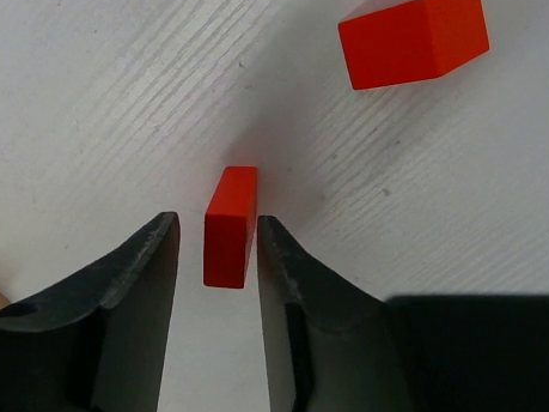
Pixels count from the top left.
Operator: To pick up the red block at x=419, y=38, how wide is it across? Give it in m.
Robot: 0.024 m
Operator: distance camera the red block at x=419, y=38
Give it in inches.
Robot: 5.6 in
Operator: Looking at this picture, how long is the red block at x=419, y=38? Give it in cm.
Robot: 4.7 cm
